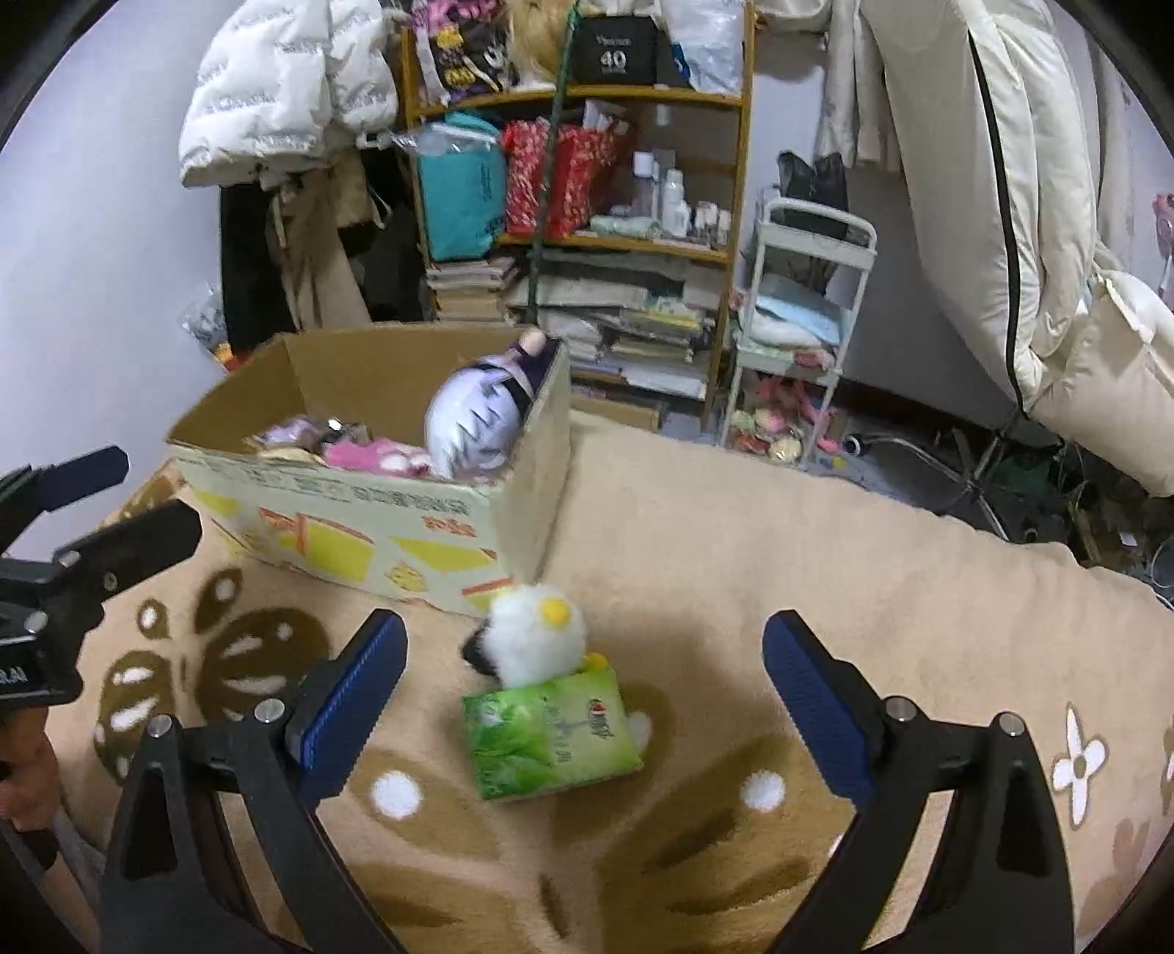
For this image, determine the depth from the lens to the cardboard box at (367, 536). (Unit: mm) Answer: approx. 210 millimetres
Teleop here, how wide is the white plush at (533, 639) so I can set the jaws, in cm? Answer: approx. 5.1 centimetres
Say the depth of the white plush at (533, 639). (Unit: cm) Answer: approx. 20.2 centimetres
